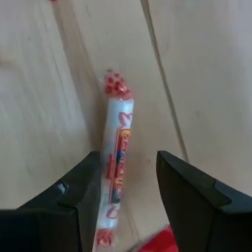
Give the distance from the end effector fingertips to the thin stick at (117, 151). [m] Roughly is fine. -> about 0.01 m
